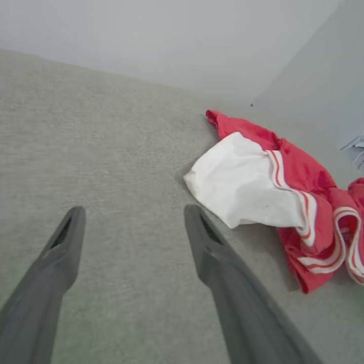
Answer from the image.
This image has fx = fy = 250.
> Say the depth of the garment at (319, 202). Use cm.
From the viewpoint of this photo, the garment at (319, 202) is 23.4 centimetres away.
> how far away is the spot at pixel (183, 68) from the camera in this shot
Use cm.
Along the camera's viewing axis, the spot at pixel (183, 68) is 52.3 centimetres out.
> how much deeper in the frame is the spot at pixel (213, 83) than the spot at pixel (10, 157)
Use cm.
Depth-wise, the spot at pixel (213, 83) exceeds the spot at pixel (10, 157) by 43.1 centimetres.
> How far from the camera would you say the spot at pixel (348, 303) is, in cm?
The distance between the camera and the spot at pixel (348, 303) comes out to 27.6 centimetres.
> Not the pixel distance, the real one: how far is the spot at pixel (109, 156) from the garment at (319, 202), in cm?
Between the spot at pixel (109, 156) and the garment at (319, 202), the distance is 18.4 centimetres.
